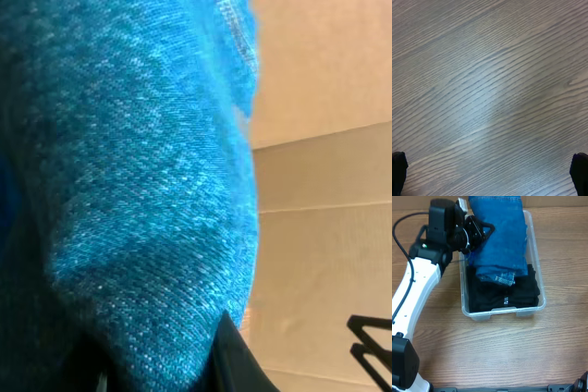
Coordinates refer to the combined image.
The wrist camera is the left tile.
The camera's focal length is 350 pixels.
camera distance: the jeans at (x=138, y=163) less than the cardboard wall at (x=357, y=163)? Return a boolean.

true

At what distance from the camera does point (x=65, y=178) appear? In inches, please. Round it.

approximately 3 in

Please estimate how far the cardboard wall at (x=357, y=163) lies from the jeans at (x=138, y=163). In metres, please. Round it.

approximately 0.88 m

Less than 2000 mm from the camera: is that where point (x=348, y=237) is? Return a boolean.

true

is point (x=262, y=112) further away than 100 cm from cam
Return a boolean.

false

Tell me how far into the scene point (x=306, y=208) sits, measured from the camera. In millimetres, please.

approximately 910 mm

